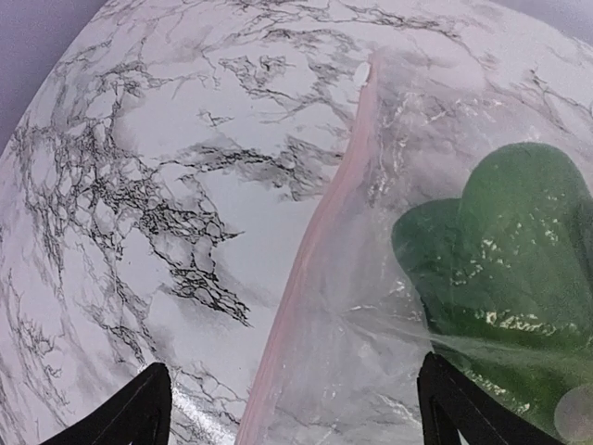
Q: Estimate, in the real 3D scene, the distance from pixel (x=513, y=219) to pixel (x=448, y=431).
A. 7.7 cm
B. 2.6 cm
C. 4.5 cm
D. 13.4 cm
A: A
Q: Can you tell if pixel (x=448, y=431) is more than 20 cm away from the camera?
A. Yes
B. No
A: B
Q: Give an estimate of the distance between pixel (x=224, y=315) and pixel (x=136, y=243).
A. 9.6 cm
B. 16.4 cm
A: A
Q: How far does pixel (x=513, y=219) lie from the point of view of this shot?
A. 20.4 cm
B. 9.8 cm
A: B
